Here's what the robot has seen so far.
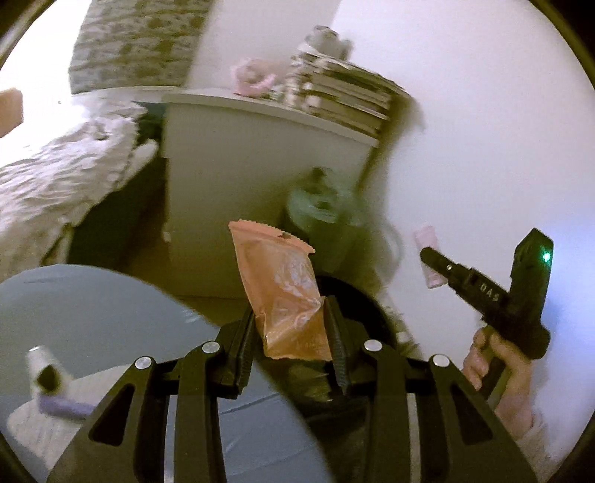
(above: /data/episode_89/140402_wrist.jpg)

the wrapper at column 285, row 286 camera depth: 11.4 centimeters
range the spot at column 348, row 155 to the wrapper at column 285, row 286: 58.7 centimeters
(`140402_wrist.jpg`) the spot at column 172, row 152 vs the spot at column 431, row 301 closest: The spot at column 431, row 301
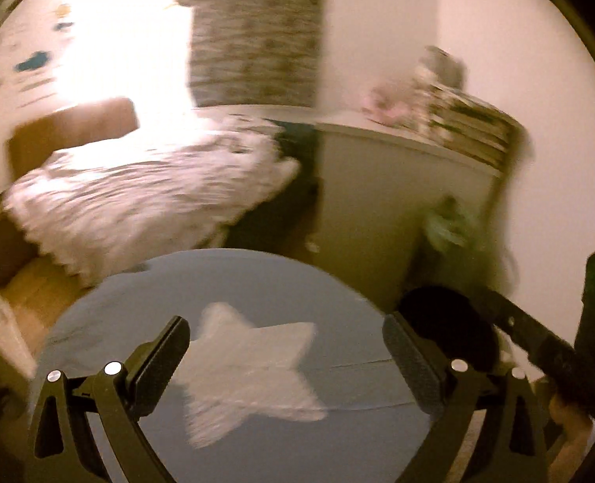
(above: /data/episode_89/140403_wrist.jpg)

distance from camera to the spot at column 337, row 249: 86.7 centimeters
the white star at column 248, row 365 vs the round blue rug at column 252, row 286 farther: The round blue rug
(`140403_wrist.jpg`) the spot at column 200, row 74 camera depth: 166.9 centimeters
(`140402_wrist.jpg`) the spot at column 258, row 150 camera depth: 54.5 centimeters
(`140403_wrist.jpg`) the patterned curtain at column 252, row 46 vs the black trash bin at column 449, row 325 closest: The black trash bin
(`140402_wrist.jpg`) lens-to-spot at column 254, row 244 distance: 11.9 centimeters
